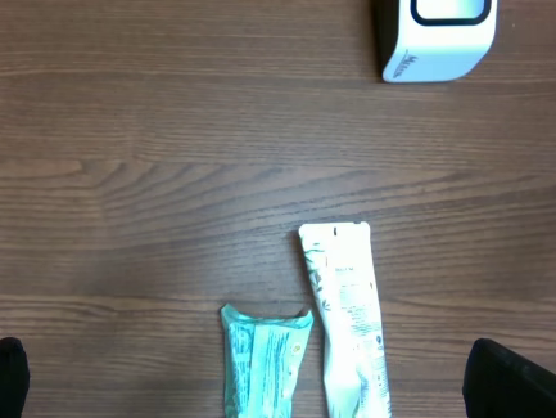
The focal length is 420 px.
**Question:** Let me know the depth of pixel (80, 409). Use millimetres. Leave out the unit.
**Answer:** 334

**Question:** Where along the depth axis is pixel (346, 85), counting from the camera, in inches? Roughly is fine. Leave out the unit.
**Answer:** 17

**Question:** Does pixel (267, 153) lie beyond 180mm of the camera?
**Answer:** yep

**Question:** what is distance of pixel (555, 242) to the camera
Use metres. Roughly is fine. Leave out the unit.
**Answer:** 0.43

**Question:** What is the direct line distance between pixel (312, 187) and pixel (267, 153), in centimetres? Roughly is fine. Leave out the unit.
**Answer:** 5

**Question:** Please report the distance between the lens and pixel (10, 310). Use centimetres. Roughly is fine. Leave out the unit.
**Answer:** 34

